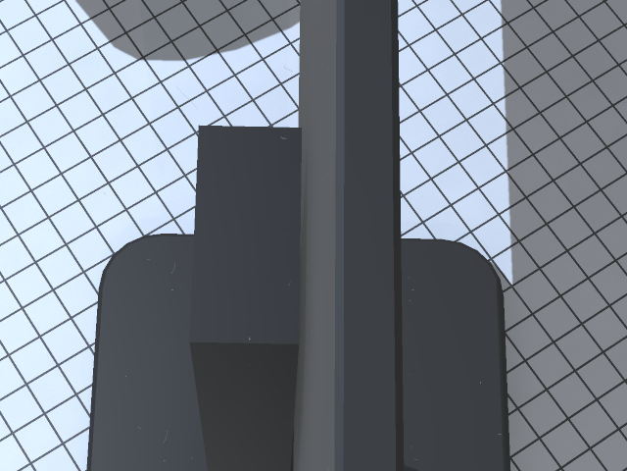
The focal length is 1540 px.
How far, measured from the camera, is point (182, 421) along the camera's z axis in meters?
0.623

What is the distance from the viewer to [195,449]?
24.35 inches

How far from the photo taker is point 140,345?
63.4 centimetres

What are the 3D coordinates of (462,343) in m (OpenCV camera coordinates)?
(0.062, 0.045, 0.639)

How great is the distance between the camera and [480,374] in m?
0.634

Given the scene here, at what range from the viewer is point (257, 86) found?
0.692 metres

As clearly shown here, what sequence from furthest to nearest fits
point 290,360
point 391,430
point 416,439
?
point 416,439 > point 290,360 > point 391,430

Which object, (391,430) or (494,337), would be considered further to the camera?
(494,337)

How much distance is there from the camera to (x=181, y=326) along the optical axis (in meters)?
0.638

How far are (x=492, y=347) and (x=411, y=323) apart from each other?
35 mm

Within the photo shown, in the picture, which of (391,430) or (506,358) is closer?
(391,430)

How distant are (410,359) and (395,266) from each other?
17.85 inches

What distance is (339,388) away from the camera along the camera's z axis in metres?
0.180

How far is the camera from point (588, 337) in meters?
0.652

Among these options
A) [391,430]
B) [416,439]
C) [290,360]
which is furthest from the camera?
[416,439]

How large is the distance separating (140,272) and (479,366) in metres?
0.146

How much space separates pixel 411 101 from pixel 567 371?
0.459 feet

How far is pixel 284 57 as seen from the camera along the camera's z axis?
2.291 ft

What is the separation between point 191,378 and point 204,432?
20.5cm

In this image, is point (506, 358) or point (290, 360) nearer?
point (290, 360)

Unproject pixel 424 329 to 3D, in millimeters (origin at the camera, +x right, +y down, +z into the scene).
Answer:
(46, 39, 641)

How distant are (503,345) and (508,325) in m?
0.016

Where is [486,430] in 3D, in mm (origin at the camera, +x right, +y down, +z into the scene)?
(70, 79, 625)
